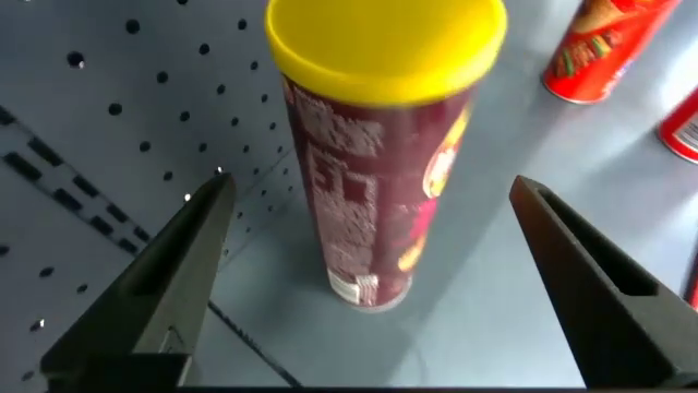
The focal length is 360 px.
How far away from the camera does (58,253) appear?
0.176m

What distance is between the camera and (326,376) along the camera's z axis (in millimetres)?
239

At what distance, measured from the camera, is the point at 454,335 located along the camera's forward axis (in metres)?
0.249

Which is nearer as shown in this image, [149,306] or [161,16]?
[149,306]

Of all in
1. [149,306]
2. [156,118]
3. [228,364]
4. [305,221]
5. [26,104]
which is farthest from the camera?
[305,221]

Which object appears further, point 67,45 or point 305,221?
point 305,221

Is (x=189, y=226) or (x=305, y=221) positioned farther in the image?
(x=305, y=221)

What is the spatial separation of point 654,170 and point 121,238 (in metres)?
0.419

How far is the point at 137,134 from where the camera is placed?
0.178 meters

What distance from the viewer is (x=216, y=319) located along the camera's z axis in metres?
0.263

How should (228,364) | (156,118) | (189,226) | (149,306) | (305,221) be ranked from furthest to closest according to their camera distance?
(305,221) → (228,364) → (156,118) → (189,226) → (149,306)

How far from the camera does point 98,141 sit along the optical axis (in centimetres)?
16.4

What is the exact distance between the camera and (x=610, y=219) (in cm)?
29.2

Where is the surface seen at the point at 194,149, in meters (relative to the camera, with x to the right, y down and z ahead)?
(-0.090, -0.033, 0.209)

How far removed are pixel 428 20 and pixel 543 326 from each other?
234 mm

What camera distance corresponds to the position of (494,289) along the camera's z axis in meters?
0.265

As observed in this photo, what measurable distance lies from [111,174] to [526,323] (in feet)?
0.890

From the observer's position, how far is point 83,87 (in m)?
0.149

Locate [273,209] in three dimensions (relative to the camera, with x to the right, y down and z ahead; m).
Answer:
(-0.063, 0.003, 0.303)

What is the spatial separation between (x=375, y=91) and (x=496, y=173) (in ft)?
0.882

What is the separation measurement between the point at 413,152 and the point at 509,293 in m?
0.201

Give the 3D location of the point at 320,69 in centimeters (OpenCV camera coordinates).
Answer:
(-0.7, -3.3, 8.7)

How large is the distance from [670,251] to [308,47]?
0.326 metres
